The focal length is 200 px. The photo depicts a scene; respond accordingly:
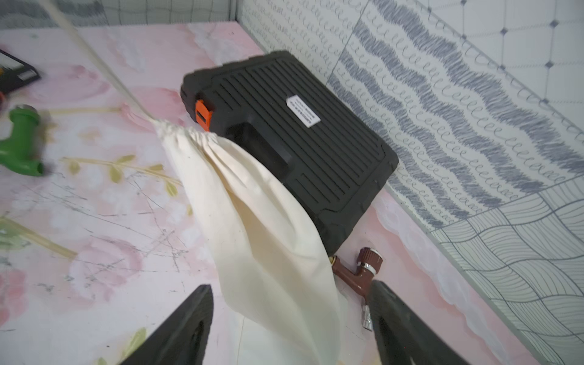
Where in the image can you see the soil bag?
[253, 214]

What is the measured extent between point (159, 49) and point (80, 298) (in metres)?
0.471

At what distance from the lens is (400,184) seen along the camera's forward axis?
48.7 centimetres

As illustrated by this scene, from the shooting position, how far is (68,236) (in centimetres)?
25.4

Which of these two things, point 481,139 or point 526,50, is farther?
point 481,139

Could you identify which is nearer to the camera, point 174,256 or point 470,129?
point 174,256

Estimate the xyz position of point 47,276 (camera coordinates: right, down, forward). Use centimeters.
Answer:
(-27.4, 10.4, 23.1)

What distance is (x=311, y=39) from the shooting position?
0.505 metres

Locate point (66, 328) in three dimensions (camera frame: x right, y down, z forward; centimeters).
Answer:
(-23.6, 14.9, 21.6)

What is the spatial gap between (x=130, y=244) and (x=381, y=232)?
425 mm

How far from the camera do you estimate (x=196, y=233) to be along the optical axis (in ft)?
0.992

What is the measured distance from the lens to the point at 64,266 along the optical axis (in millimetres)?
240

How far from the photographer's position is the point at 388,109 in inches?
17.18

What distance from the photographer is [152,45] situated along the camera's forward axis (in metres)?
0.466

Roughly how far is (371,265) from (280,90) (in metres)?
0.341

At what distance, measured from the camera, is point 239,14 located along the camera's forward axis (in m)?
0.651

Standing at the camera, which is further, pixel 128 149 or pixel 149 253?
pixel 128 149

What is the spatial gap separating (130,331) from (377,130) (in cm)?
52.5
